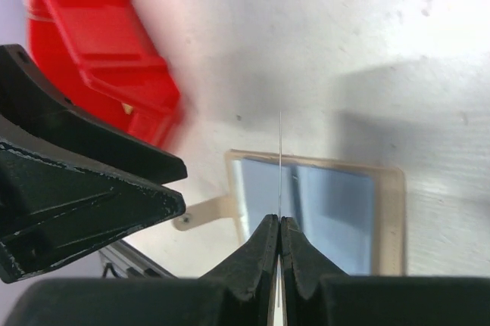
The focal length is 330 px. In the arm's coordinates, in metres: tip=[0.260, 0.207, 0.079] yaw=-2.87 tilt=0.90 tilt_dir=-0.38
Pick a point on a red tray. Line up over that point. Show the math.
Red tray: at (95, 54)
Going straight down, the gripper lands at: (362, 180)
Error right in the image ~ -0.217 m
Error up in the image ~ 0.069 m
Image right, in the arm's axes = (cos(yaw), sin(yaw)) = (cos(-2.87), sin(-2.87)) = (-0.963, -0.268)
Image up, in the arm's axes = (-sin(yaw), cos(yaw)) = (0.268, -0.963)
Move = error right * image right + error up * image up = -0.217 * (-0.963, -0.268) + 0.069 * (0.268, -0.963) = (0.227, -0.008) m
New position = tip + move = (0.260, 0.207) + (0.227, -0.008) = (0.487, 0.199) m
Distance to move = sqrt(0.227**2 + (-0.008)**2) = 0.227 m
Lined up already (within 0.02 m)? 0.227 >= 0.02, so no
